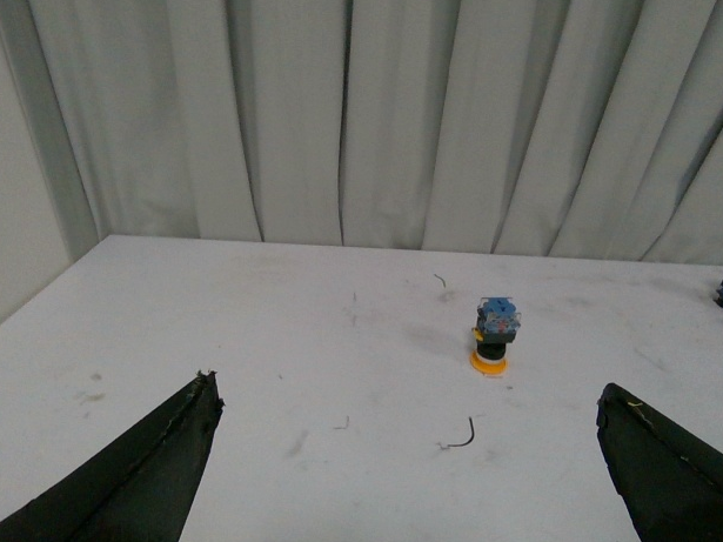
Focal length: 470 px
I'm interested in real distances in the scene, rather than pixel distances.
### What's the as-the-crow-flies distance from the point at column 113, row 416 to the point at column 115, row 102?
39.0 centimeters

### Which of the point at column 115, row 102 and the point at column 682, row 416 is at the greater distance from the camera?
the point at column 115, row 102

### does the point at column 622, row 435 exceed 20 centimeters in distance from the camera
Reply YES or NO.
NO

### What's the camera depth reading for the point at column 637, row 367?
49.4 centimeters

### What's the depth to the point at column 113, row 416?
40.5 centimeters

